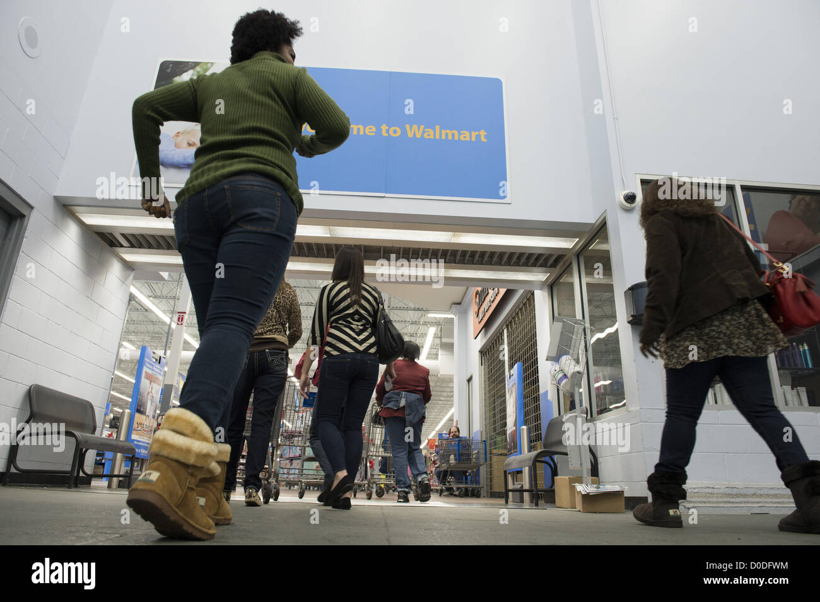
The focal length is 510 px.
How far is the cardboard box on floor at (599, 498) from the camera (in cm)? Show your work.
Endpoints: (575, 498), (624, 500)
True size ~ 38.2 cm
Apparent size = sqrt((624 - 575)**2 + (500 - 498)**2) = 49 px
Distance from the camera = focal length * true size / apparent size = 510 * 38.2 / 49 = 397.6 cm
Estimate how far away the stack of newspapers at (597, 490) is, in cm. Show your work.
Endpoints: (574, 488), (625, 490)
True size ~ 38.3 cm
Apparent size = sqrt((625 - 574)**2 + (490 - 488)**2) = 51 px
Distance from the camera = focal length * true size / apparent size = 510 * 38.3 / 51 = 383.0 cm
